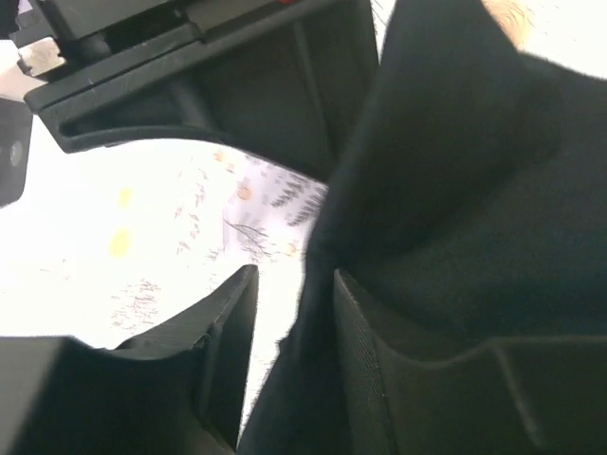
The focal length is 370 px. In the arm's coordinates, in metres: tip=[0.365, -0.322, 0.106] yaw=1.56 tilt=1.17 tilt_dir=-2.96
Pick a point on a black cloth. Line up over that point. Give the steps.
Black cloth: at (465, 210)
Going straight down, the gripper lands at: (315, 282)
Offset right in the image ~ 0.067 m
Offset up in the image ~ 0.037 m
Image right, in the arm's axes = (cos(yaw), sin(yaw)) = (cos(1.56), sin(1.56)) = (0.011, 1.000)
Image up, in the arm's axes = (-sin(yaw), cos(yaw)) = (-1.000, 0.011)
Move = offset right * image right + offset up * image up = 0.067 * (0.011, 1.000) + 0.037 * (-1.000, 0.011) = (-0.036, 0.067) m
Target = tip + move = (0.365, -0.322) + (-0.036, 0.067) = (0.329, -0.255) m
Length of the move = sqrt((-0.036)**2 + 0.067**2) = 0.076 m
Already lined up (within 0.02 m)? 0.076 >= 0.02, so no
